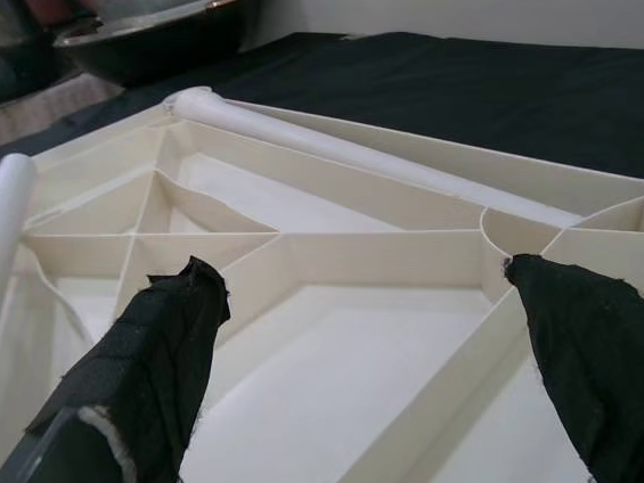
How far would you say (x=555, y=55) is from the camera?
46.4 centimetres

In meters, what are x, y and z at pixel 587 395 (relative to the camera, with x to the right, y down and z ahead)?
(0.043, 0.025, 0.074)

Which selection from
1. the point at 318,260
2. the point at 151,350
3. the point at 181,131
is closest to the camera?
the point at 151,350

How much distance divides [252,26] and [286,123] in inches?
25.71

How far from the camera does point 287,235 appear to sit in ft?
0.737

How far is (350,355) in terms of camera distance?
0.648 feet

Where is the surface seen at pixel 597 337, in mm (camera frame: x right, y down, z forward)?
(44, 15, 72)

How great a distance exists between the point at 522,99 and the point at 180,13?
558 millimetres

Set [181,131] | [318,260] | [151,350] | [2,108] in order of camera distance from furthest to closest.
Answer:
[2,108]
[181,131]
[318,260]
[151,350]

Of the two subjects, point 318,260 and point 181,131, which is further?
point 181,131

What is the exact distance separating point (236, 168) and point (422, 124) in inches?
6.27

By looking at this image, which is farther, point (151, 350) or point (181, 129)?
point (181, 129)

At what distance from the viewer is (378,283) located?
0.223m

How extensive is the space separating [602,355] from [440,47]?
587 millimetres

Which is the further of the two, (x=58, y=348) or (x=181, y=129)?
(x=181, y=129)

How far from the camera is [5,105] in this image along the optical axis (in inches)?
36.29

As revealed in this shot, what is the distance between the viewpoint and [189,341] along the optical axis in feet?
0.270

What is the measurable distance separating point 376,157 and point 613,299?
213mm

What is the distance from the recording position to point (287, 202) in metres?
0.311

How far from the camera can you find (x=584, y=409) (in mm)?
75

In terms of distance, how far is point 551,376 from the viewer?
0.085m

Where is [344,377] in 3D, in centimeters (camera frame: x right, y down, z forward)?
(0.9, 5.5, 18.9)

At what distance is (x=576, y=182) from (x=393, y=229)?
0.307 ft
